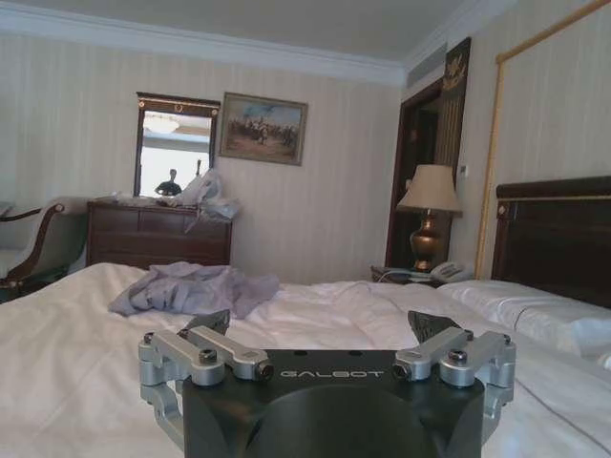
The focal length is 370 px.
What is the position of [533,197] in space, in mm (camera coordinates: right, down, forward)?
(1141, -166, 1833)

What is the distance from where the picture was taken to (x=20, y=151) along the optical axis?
3.290 metres

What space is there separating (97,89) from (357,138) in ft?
8.047

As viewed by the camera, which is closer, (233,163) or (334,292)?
(334,292)

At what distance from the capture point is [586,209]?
5.096ft

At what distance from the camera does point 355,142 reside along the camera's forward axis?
12.242 ft

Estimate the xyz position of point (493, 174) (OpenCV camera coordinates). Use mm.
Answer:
(1158, -348, 2254)

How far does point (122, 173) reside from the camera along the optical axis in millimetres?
3429

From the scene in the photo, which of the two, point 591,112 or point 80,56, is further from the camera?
point 80,56

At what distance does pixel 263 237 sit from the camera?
3.665 metres

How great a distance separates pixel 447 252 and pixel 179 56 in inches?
114.19

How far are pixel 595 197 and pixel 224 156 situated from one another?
2861 mm

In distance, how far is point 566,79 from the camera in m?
1.771

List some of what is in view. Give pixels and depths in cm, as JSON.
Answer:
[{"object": "bed", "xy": [57, 363], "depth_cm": 72.0}]

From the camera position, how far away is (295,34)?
3.314 meters

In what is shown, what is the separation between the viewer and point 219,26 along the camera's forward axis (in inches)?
128.02

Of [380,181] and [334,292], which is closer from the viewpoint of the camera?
[334,292]

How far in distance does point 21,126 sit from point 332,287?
10.702 ft
